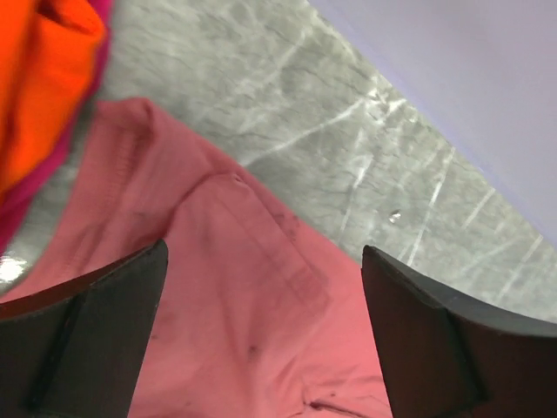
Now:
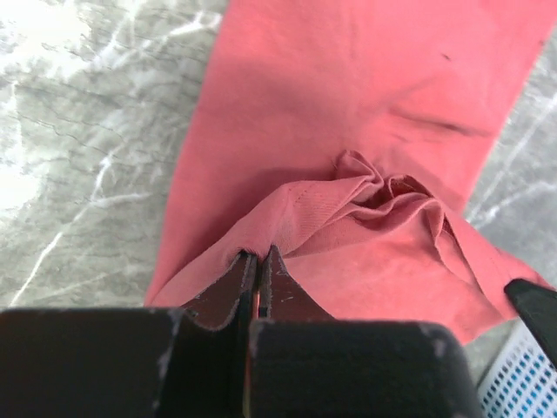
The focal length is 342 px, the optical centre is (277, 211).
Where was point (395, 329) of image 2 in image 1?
on the gripper
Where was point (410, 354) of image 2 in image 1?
on the gripper
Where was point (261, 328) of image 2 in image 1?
on the gripper
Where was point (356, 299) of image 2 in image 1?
out of view
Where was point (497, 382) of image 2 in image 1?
out of view
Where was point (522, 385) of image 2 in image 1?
out of view
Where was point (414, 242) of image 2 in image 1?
out of view
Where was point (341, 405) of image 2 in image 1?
on the gripper
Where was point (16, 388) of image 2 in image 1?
on the gripper
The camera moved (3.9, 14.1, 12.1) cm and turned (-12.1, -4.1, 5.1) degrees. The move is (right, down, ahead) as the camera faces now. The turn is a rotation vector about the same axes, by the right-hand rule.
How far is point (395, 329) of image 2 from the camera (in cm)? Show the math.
In image 1: it moves with the camera, so can't triangulate
Depth: about 3.3 cm
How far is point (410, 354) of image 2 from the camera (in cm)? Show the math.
In image 1: it moves with the camera, so can't triangulate
Depth: about 3.1 cm
